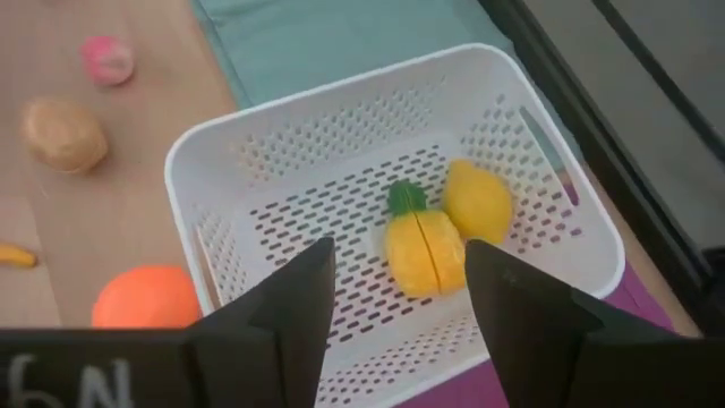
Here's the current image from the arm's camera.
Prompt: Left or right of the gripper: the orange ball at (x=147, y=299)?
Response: left

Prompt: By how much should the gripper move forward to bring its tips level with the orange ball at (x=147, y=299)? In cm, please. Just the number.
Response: 6.6

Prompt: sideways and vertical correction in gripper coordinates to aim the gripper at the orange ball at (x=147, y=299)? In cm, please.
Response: 12.3 to the left / 6.1 down

